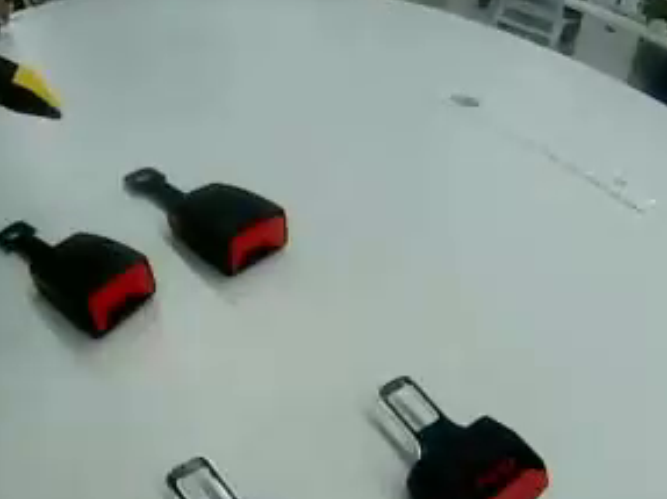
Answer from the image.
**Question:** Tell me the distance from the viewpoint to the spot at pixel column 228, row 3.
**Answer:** 985mm

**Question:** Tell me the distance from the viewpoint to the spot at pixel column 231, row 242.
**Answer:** 304mm

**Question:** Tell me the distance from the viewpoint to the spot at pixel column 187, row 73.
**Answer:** 629mm

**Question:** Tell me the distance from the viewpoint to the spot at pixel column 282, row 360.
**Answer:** 264mm

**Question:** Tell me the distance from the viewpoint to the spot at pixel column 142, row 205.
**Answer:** 383mm

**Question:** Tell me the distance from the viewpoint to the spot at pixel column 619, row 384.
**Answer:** 278mm

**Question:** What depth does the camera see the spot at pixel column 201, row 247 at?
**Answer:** 322mm

